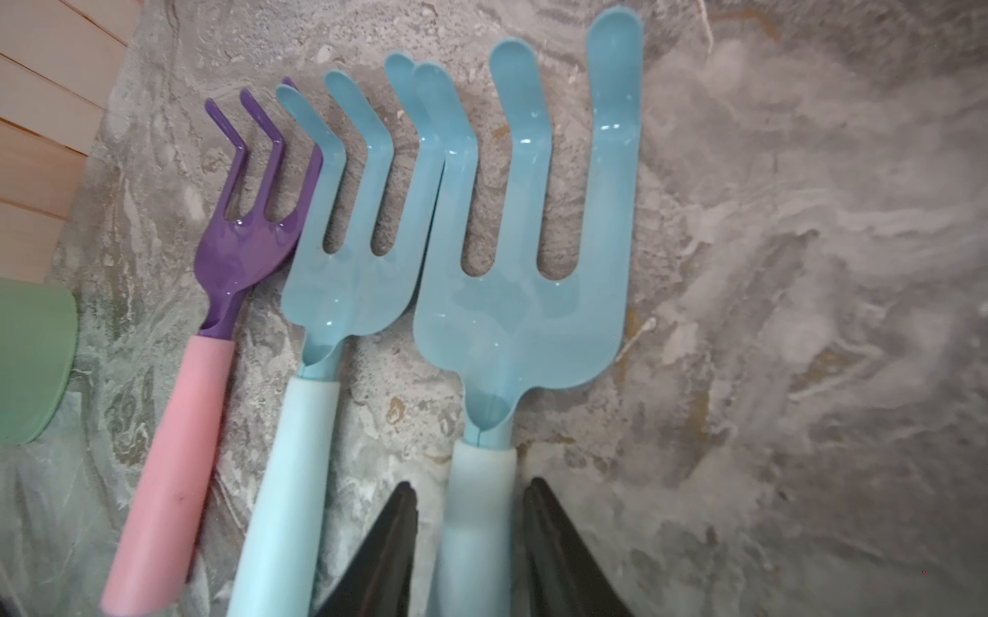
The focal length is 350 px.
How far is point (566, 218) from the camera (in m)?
0.112
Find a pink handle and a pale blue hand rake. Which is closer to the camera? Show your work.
Pink handle: pixel (149, 570), depth ≈ 13.3 cm
Pale blue hand rake: pixel (523, 330), depth ≈ 10.2 cm
Comparison: 10.2 < 13.3
Closer: pale blue hand rake
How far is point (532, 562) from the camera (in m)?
0.091
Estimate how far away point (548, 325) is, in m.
0.101
